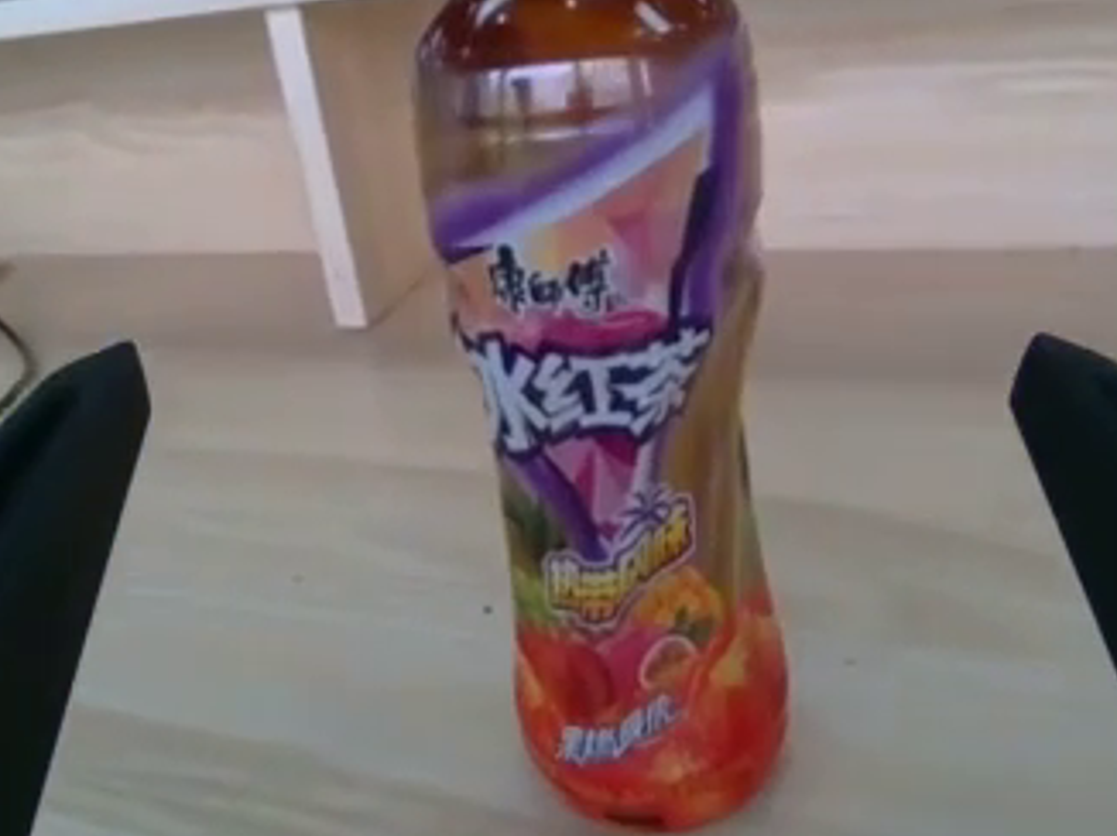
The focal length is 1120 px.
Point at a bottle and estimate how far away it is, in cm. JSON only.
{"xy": [591, 135], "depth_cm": 18.0}
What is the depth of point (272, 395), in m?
0.494
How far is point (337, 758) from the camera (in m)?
0.294
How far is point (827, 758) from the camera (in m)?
0.267
